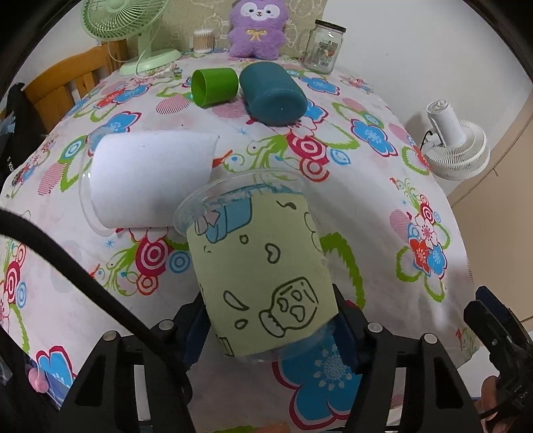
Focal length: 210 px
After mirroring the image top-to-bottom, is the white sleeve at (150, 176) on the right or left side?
left
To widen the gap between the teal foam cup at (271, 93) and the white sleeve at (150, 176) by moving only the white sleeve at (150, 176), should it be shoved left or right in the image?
left
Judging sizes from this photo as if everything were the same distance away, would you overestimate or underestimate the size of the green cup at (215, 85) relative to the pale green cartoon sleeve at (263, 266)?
underestimate
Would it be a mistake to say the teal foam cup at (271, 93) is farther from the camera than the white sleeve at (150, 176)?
no
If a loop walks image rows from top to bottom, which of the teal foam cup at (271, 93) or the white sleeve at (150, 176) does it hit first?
the teal foam cup
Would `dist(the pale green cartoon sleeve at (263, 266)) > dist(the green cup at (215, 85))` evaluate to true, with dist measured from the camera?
no
